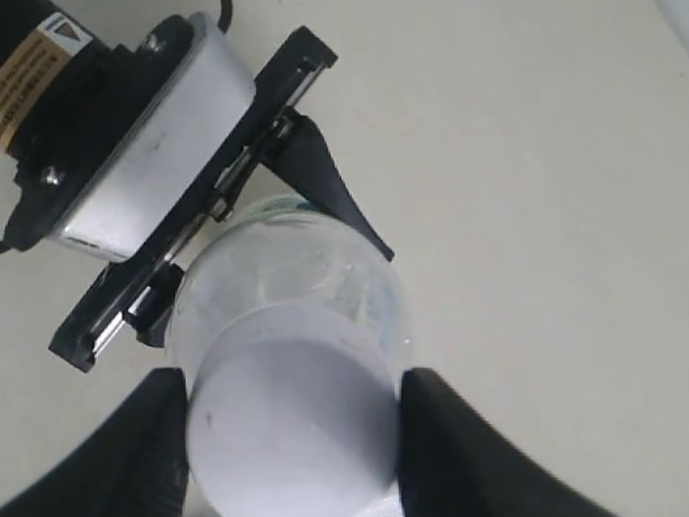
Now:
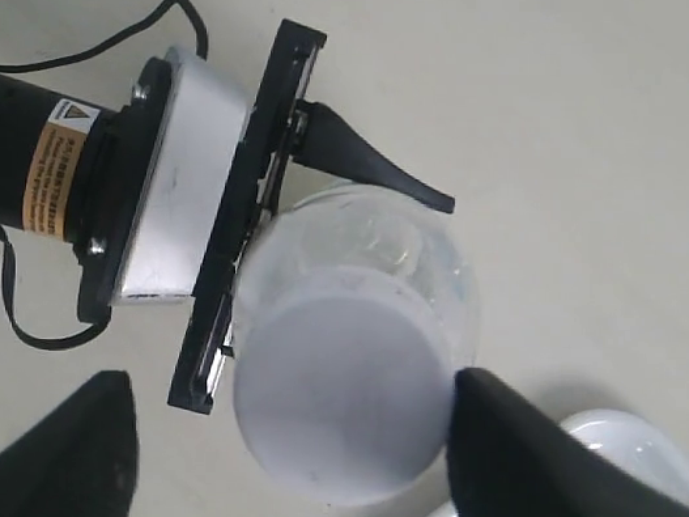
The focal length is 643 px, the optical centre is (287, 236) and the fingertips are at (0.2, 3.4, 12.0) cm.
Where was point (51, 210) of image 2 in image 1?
[7, 116]
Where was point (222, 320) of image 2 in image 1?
[136, 287]
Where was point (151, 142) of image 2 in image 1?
[148, 96]
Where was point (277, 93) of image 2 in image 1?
[272, 93]
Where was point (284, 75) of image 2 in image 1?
[284, 78]
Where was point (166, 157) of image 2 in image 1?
[159, 118]
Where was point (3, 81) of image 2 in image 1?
out of view
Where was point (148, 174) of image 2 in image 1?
[134, 127]
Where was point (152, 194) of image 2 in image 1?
[131, 148]
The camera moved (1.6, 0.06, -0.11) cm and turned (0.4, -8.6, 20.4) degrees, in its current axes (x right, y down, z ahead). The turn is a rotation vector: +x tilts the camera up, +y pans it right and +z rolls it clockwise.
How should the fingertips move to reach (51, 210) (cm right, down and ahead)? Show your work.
Same point in image 1: (7, 116)
Lens distortion: small
Corrected for the turn = (7, 116) rotated by (-0.4, 8.6, -20.4) degrees = (92, 210)
Parallax in x = 92 - 51 = 41 px
Pixels from centre = 92 - 287 = -195 px
Depth = (focal length · move right - pixels from centre · move ahead) / parallax = (643 · 1.6 - (-195) · (-0.11)) / 41 = (1028.8 - 21.45) / 41 = 1007.35 / 41 = 24.6 cm
Right of the camera = (x - centre x) · depth / focal length = (51 - 287) · 24.6 / 643 = -9.0 cm
Down from the camera = (y - centre y) · depth / focal length = (210 - 236) · 24.6 / 643 = -1.0 cm
From the fingertips = (right, down, depth) - fingertips = (-9.0, -1.0, 24.6) - (0.2, 3.4, 12.0) = (-9.2, -4.4, 12.6) cm
Between the fingers? no
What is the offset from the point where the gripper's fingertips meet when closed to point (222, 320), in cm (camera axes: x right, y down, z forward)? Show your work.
Same point in image 1: (136, 287)
Lens distortion: small
Corrected for the turn = (136, 287) rotated by (-0.4, 8.6, -20.4) degrees = (260, 322)
Parallax in x = 260 - 222 = 38 px
Pixels from centre = 260 - 287 = -27 px
Depth = (focal length · move right - pixels from centre · move ahead) / parallax = (643 · 1.6 - (-27) · (-0.11)) / 38 = (1028.8 - 2.97) / 38 = 1025.83 / 38 = 27.0 cm
Right of the camera = (x - centre x) · depth / focal length = (222 - 287) · 27.0 / 643 = -2.7 cm
Down from the camera = (y - centre y) · depth / focal length = (320 - 236) · 27.0 / 643 = 3.5 cm
From the fingertips = (right, down, depth) - fingertips = (-2.7, 3.5, 27.0) - (0.2, 3.4, 12.0) = (-2.9, 0.1, 15.0) cm
Between the fingers? no
